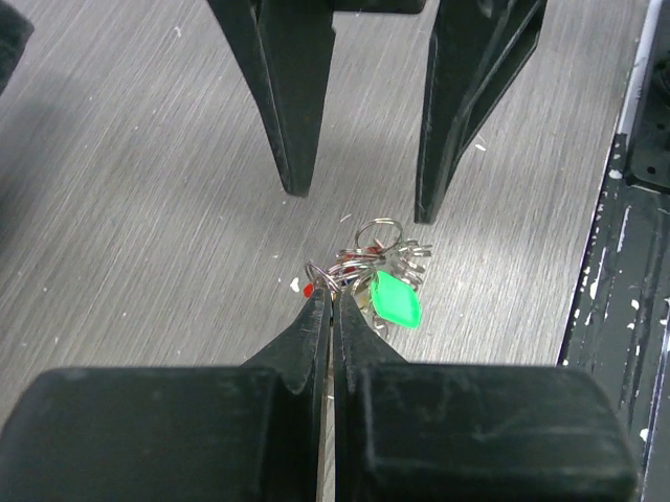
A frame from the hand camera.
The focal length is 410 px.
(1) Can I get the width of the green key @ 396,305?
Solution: It measures about 1.8 centimeters.
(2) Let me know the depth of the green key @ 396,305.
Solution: The green key @ 396,305 sits about 17.6 centimeters away.
